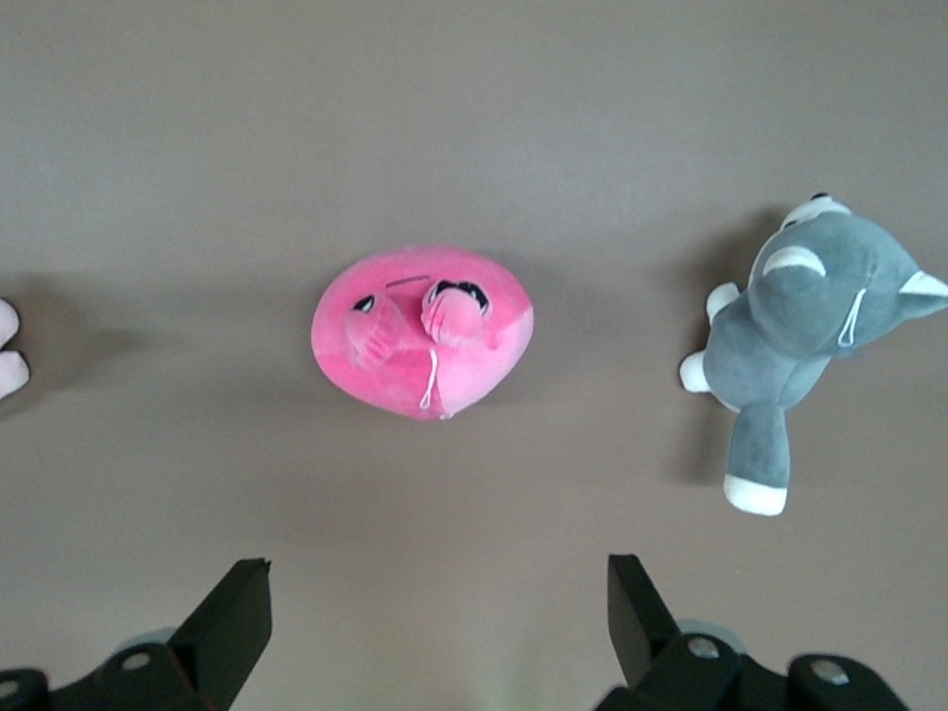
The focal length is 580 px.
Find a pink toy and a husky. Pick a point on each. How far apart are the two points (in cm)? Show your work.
Pink toy: pixel (425, 332), depth ≈ 41.8 cm
Husky: pixel (800, 334), depth ≈ 44.6 cm
Offset in the image plane ≈ 29.0 cm
Depth offset = 44.6 - 41.8 = 2.8 cm
Distance = √(offset in the image plane² + depth offset²) = √(29.0² + 2.8²) = 29.1 cm
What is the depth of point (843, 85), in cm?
52.5
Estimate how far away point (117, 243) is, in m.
0.556
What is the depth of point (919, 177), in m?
0.542
